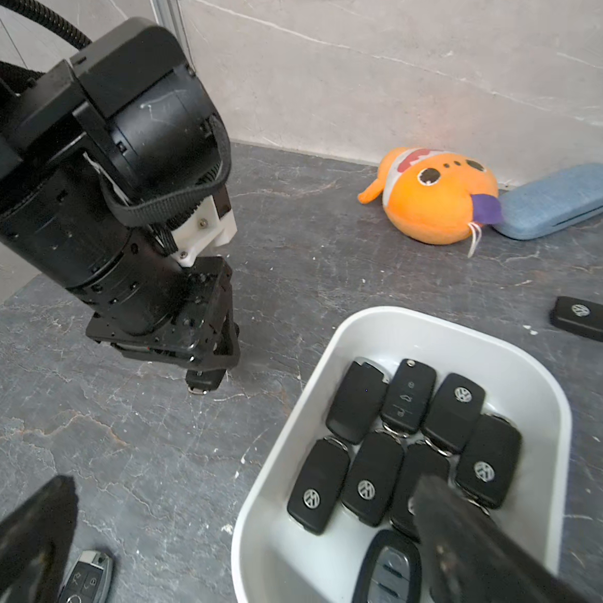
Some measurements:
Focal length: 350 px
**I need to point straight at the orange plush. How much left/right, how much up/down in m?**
0.198 m to the right, then 0.015 m up

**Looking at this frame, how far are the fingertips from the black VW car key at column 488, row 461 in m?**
~0.260 m

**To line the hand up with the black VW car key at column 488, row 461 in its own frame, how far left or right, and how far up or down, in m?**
0.181 m to the right, then 0.140 m down

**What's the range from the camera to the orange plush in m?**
~0.377 m

